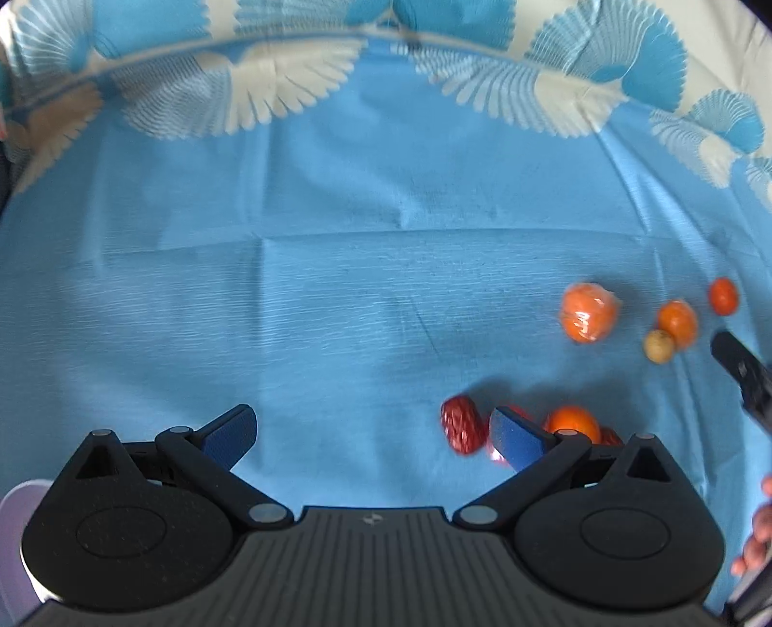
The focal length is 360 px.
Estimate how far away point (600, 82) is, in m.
0.293
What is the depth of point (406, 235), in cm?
22.0
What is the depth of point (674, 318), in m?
0.200
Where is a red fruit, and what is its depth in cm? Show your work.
Pixel: (464, 429)
Endpoints: (445, 434), (479, 416)
Size in pixels = sqrt((479 - 445)**2 + (434 - 416)**2) = 38 px
Physical size ~ 2.0 cm
Distance = focal length * physical size / size in pixels = 360 * 2.0 / 38 = 18.9 cm
